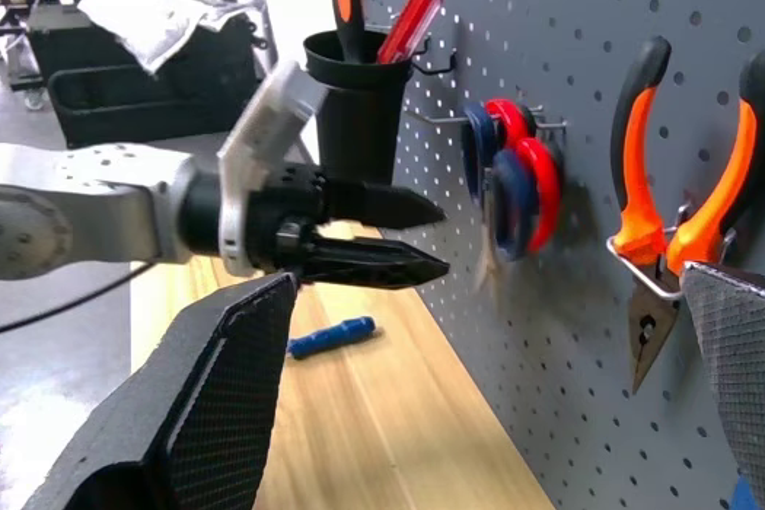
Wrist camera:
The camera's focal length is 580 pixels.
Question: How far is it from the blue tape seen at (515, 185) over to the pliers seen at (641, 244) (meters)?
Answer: 0.088 meters

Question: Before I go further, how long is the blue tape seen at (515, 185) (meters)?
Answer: 0.062 meters

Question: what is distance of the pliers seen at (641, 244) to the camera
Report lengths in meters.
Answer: 0.238 meters

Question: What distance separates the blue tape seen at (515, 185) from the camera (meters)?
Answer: 0.308 meters

